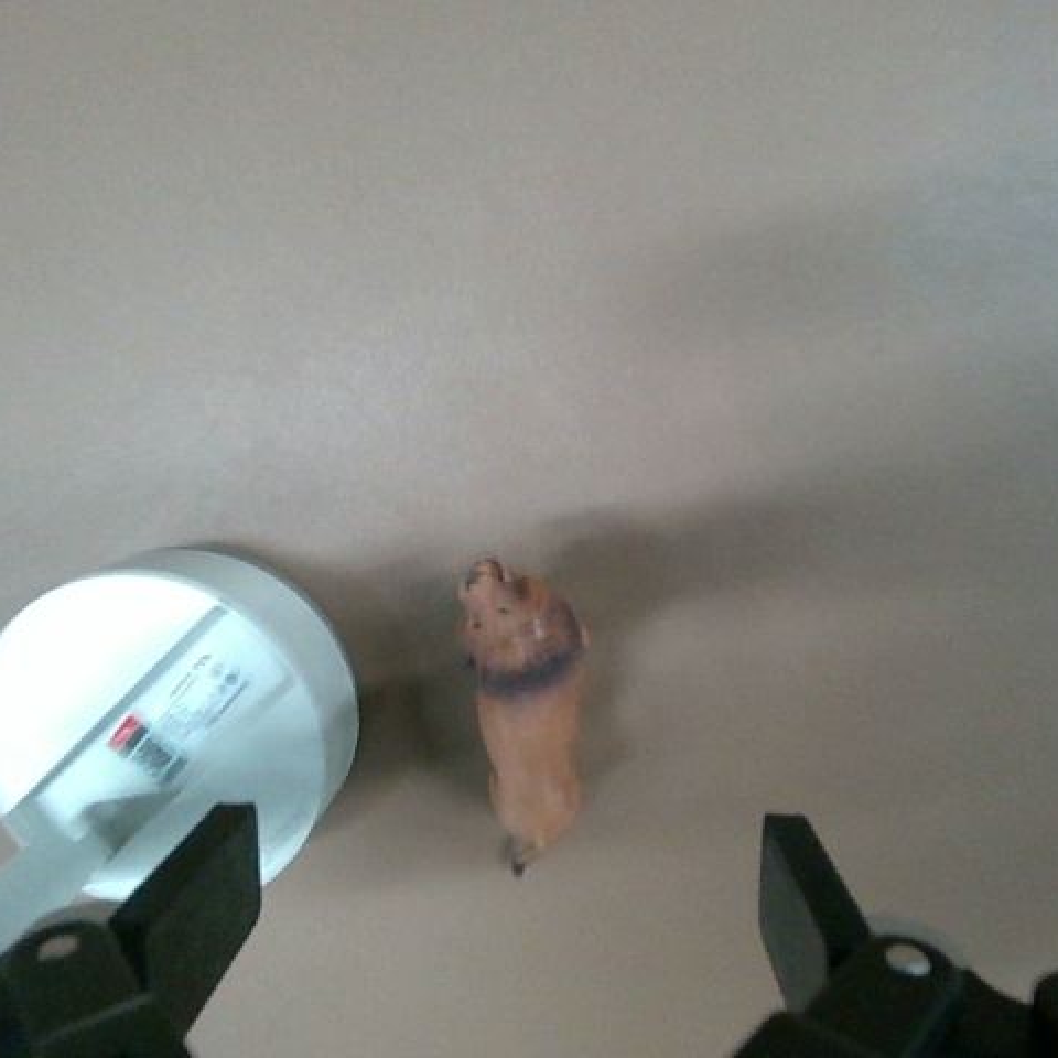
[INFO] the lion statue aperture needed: 3.2 centimeters
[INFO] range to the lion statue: 23.2 centimeters
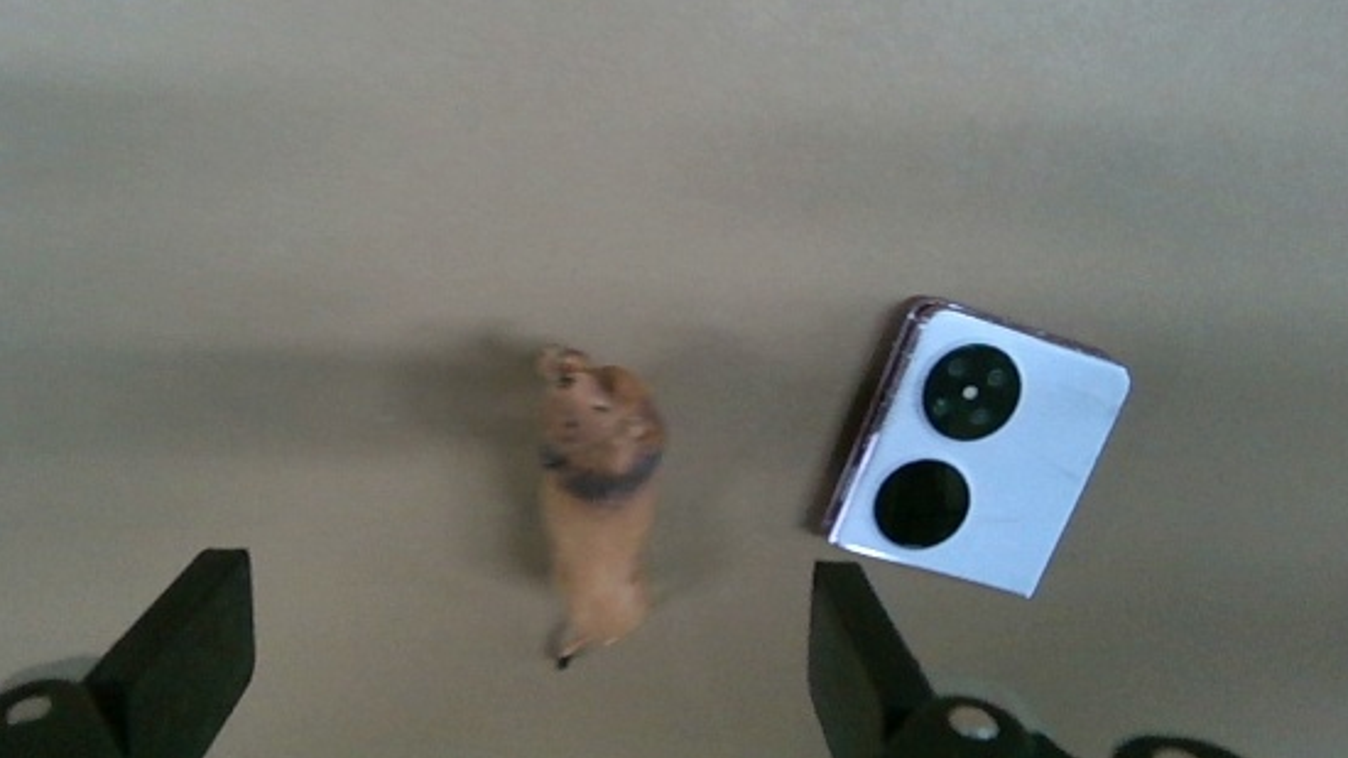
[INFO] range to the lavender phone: 29.6 centimeters
